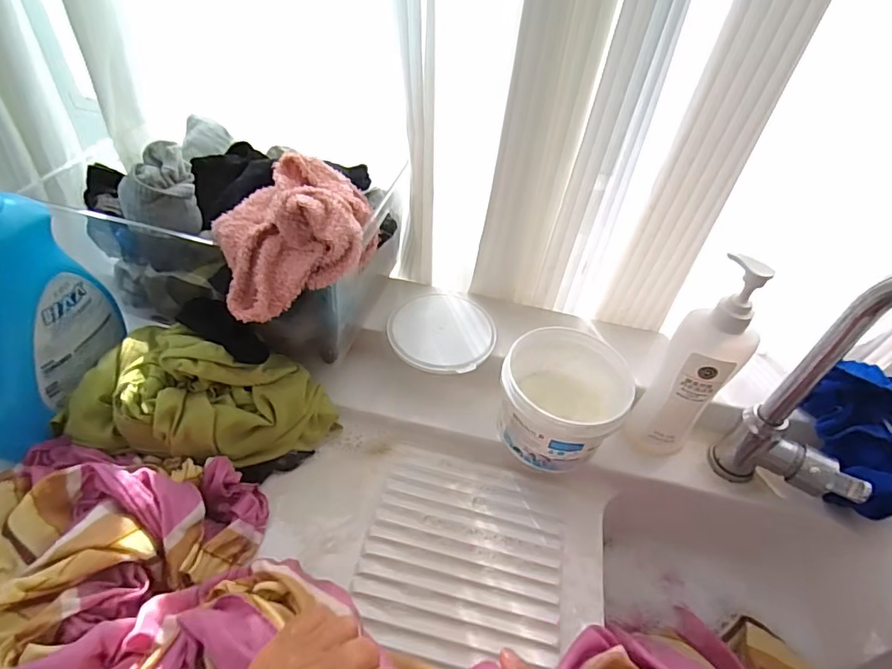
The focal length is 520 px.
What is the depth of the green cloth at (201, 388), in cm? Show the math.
Endpoints: (70, 395), (339, 426)
Physical span ≈ 26.6 cm
Span in pixels = √((339 - 70)² + (426 - 395)²) = 271 px
Depth = focal length · physical span / span in pixels = 520 · 26.6 / 271 = 51.0 cm
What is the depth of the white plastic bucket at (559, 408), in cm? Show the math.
Endpoints: (563, 326), (563, 472)
Physical span ≈ 15.5 cm
Span in pixels = 472 - 326 = 146 px
Depth = focal length · physical span / span in pixels = 520 · 15.5 / 146 = 55.2 cm
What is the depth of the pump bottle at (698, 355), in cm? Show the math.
Endpoints: (768, 265), (641, 450)
Physical span ≈ 21.8 cm
Span in pixels = √((768 - 641)² + (450 - 265)²) = 224 px
Depth = focal length · physical span / span in pixels = 520 · 21.8 / 224 = 50.6 cm
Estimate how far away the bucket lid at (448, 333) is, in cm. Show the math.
Endpoints: (386, 333), (497, 333)
Physical span ≈ 13.2 cm
Span in pixels = 497 - 386 = 111 px
Depth = focal length · physical span / span in pixels = 520 · 13.2 / 111 = 61.8 cm
